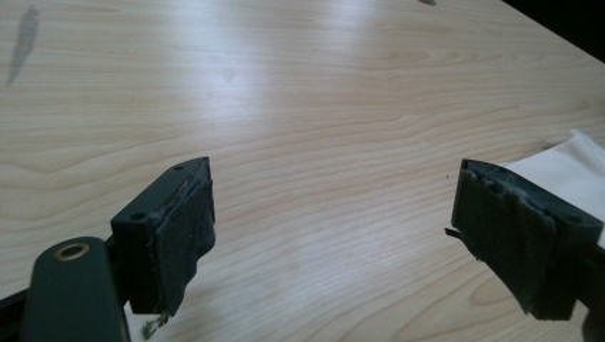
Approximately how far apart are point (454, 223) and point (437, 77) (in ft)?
0.811

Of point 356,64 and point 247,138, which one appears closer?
point 247,138

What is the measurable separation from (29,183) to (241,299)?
0.343 feet

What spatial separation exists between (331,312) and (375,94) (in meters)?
0.179

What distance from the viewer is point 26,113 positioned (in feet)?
0.507

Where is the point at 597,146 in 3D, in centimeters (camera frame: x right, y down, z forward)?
(27.7, -2.4, 29.0)

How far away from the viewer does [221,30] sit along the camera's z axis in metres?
0.258

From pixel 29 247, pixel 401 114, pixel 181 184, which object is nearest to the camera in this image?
pixel 181 184

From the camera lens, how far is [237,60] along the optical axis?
23.4 cm

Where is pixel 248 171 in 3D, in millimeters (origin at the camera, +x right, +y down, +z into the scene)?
(-29, 0, 167)

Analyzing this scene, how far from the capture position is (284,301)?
0.128 meters

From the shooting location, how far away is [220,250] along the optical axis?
0.135 meters

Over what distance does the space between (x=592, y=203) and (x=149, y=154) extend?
300 mm

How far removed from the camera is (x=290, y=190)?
0.545ft

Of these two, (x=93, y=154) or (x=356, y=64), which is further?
(x=356, y=64)

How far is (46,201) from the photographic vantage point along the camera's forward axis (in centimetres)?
12.9

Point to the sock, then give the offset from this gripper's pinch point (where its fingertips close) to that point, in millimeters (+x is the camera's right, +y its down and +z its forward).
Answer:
(564, 174), offset (197, -5, 129)

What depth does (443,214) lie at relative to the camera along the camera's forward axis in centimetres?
18.3
